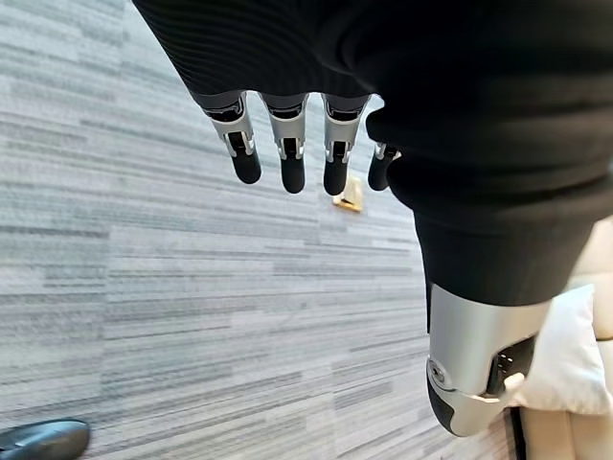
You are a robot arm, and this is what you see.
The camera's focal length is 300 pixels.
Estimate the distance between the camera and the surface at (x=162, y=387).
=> 0.529 m
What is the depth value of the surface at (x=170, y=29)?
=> 0.067 m
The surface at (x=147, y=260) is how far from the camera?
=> 0.552 m
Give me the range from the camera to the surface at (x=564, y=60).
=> 0.041 m
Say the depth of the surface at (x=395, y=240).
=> 0.961 m
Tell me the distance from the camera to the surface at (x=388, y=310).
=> 0.888 m
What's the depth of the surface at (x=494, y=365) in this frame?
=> 0.065 m
